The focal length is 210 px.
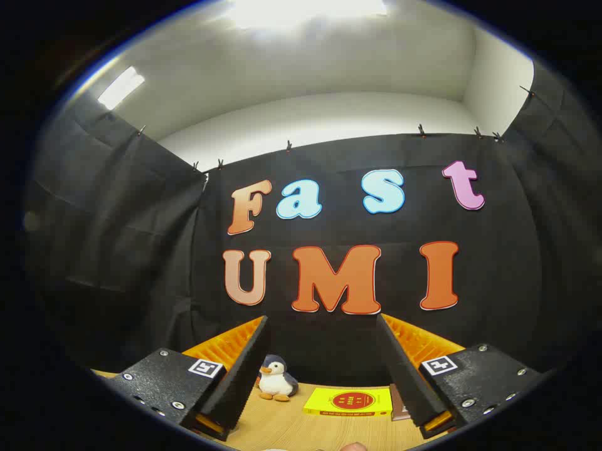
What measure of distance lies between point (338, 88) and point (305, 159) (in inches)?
55.24

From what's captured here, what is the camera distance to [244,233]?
106.7 centimetres

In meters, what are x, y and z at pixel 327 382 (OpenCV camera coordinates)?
(0.083, 0.721, 0.586)

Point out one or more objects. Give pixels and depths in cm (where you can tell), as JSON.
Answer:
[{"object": "wooden table", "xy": [291, 425]}, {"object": "small penguin plush", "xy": [276, 379], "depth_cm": 46.8}, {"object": "yellow book", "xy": [348, 402]}]

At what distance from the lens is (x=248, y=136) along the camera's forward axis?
171.1cm

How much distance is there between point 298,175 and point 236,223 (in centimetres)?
45.5

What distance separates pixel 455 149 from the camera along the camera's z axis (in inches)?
28.33

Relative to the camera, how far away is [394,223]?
29.33 inches

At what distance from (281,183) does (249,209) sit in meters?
0.24

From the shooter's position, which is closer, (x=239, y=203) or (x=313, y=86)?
(x=239, y=203)

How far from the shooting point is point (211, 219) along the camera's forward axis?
1234 mm

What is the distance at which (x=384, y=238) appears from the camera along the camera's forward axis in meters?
0.74

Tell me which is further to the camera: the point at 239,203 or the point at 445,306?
the point at 239,203

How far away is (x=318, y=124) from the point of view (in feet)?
4.93

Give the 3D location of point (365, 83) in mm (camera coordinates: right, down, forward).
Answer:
(597, -1697, 1550)

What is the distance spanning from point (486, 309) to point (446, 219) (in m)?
0.44

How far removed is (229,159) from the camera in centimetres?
164.0

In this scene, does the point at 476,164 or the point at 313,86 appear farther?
the point at 313,86
